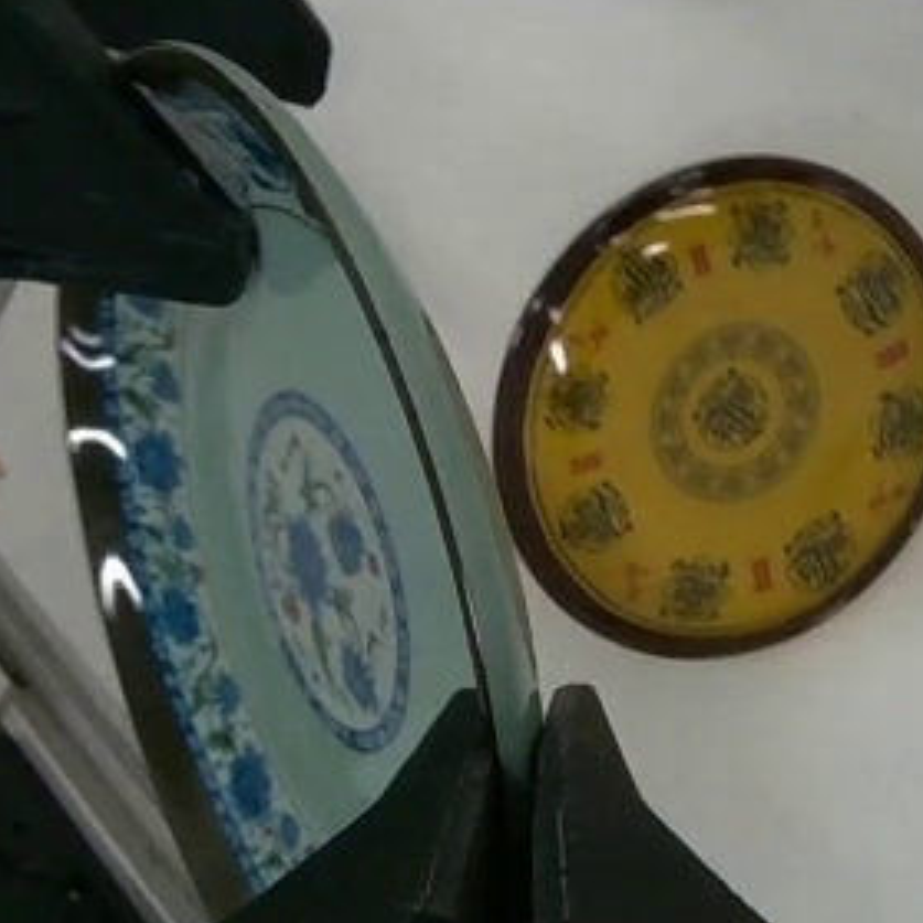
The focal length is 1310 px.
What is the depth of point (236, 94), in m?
0.147
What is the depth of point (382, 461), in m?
0.174
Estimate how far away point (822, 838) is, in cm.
35.8
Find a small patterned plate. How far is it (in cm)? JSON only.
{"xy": [726, 401], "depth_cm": 39.0}
